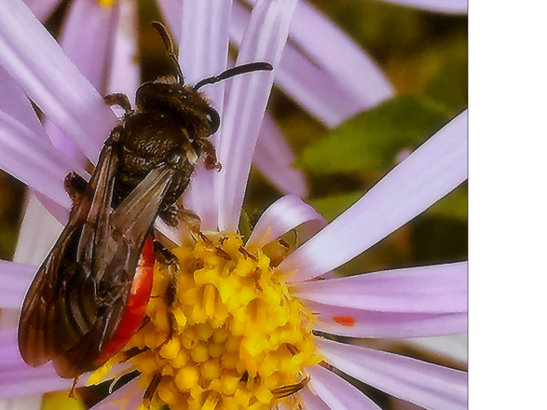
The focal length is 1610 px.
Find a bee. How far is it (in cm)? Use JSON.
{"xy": [120, 225], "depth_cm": 5.3}
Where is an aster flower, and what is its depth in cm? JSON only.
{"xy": [239, 291], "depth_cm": 5.5}
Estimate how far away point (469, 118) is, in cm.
5.8
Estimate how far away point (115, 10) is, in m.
0.058
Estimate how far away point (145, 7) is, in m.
0.058
